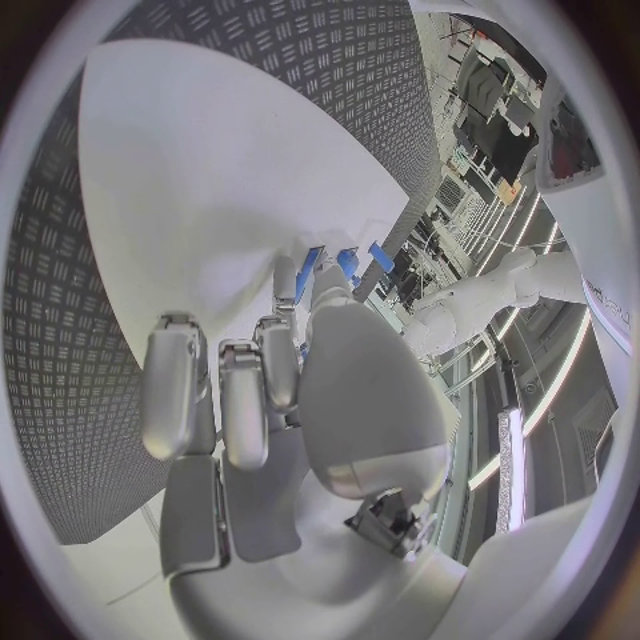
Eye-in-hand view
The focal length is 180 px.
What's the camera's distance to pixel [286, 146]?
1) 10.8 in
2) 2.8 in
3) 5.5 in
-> 2
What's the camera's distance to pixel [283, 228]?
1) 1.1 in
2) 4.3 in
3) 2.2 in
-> 2
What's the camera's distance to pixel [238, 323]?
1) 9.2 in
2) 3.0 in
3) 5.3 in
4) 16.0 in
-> 3
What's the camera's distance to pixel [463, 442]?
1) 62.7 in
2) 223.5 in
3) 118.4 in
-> 1
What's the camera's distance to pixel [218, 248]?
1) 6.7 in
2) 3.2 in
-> 2
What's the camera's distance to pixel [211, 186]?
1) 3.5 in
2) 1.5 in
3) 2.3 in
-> 3
